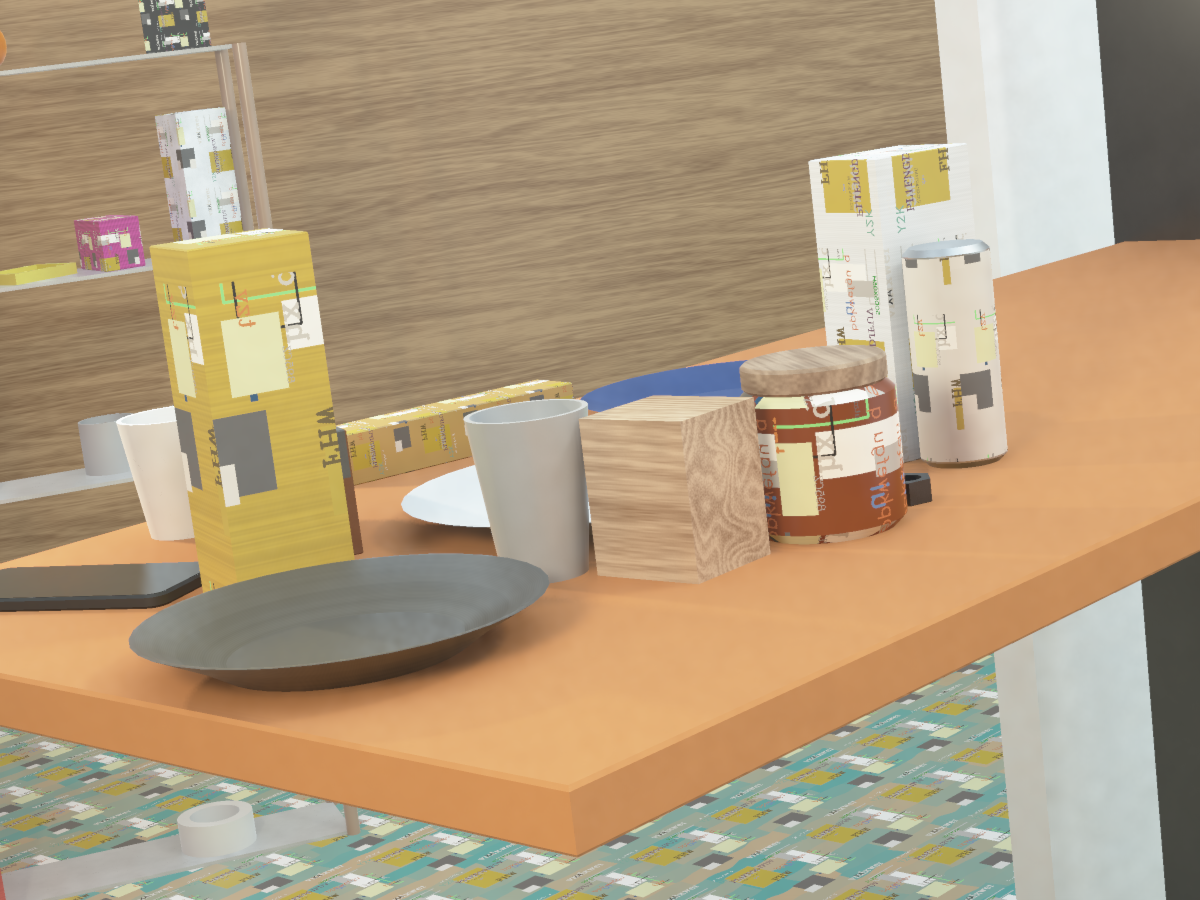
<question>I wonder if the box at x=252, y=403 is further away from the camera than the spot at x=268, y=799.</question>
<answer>Nope.</answer>
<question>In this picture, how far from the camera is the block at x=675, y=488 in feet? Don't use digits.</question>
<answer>Four feet.</answer>
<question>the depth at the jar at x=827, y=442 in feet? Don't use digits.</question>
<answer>Four feet.</answer>
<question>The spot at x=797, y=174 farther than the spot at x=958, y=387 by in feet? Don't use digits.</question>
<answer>Eleven feet.</answer>
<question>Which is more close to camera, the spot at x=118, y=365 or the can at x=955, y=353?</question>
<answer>The can at x=955, y=353.</answer>
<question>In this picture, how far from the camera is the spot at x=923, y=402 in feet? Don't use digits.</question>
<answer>Five feet.</answer>
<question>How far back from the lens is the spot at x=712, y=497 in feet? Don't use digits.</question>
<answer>Four feet.</answer>
